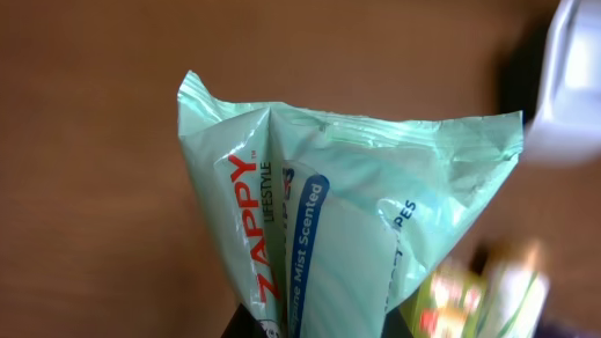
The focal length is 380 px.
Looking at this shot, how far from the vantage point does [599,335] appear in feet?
1.124

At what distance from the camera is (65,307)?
0.978ft

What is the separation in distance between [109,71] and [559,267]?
1.556ft

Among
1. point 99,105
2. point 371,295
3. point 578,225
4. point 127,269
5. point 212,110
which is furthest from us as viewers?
point 578,225

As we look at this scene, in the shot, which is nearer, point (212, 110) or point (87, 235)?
point (212, 110)

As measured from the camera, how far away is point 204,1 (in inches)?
15.52

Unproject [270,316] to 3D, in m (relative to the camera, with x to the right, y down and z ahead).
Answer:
(-0.006, 0.027, 0.069)

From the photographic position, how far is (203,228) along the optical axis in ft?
1.079

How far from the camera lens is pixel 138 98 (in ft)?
1.166

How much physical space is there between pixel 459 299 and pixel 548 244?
145 mm

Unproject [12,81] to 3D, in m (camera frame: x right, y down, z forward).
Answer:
(-0.262, -0.079, 0.346)

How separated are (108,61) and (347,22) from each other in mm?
245

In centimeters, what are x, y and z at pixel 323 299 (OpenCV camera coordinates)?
(0.4, 2.2, 6.1)

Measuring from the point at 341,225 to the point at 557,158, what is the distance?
0.411 m

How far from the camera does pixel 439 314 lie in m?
0.281

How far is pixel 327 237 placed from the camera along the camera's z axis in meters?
0.064

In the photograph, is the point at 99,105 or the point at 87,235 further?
the point at 99,105

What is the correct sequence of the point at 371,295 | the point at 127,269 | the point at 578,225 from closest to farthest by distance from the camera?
the point at 371,295, the point at 127,269, the point at 578,225

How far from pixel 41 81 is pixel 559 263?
0.522 metres

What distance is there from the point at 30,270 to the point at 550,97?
465 mm

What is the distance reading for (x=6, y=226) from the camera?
31.0cm

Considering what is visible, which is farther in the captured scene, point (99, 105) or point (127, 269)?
point (99, 105)

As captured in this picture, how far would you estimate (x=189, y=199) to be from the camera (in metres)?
0.334
